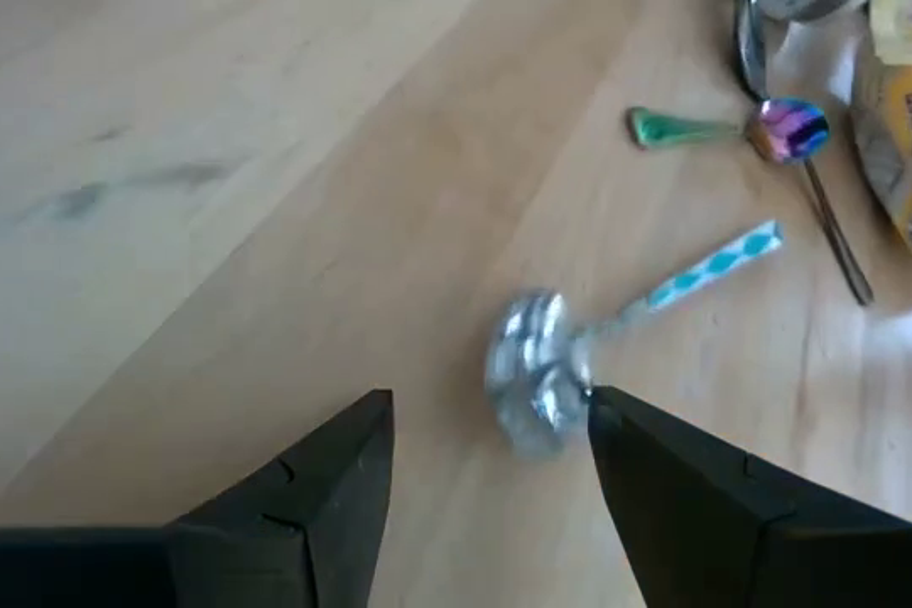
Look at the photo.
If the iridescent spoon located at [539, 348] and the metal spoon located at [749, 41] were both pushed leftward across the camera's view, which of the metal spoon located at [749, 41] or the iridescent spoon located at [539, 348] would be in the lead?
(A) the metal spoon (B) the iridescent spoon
(B) the iridescent spoon

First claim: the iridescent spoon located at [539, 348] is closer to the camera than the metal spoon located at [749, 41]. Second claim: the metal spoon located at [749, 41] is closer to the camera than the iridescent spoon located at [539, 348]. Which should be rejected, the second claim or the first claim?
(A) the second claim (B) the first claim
(A) the second claim

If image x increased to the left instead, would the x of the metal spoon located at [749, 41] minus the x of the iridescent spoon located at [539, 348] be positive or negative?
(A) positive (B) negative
(B) negative

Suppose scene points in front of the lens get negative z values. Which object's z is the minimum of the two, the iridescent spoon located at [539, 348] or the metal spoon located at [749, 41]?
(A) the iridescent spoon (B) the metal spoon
(B) the metal spoon

